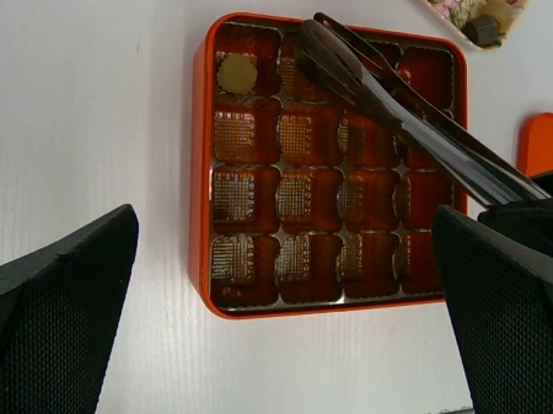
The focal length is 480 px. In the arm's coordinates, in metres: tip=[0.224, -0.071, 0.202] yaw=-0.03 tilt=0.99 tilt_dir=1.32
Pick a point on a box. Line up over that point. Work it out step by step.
Box: pixel (203, 235)
Where the gripper would land: (210, 211)
Gap right in the image ~ -0.005 m
Gap up in the image ~ -0.014 m
Image right, in the arm's axes = (cos(yaw), sin(yaw)) = (cos(-0.03), sin(-0.03)) = (1.000, -0.030)
Image up, in the arm's axes = (-sin(yaw), cos(yaw)) = (0.030, 1.000)
Move = gap right * image right + gap up * image up = -0.005 * (1.000, -0.030) + (-0.014) * (0.030, 1.000) = (-0.005, -0.014) m
Target = tip + move = (0.224, -0.071) + (-0.005, -0.014) = (0.219, -0.085) m
Distance to move = sqrt((-0.005)**2 + (-0.014)**2) = 0.015 m
Lined up already (within 0.02 m)? 0.015 < 0.02, so yes
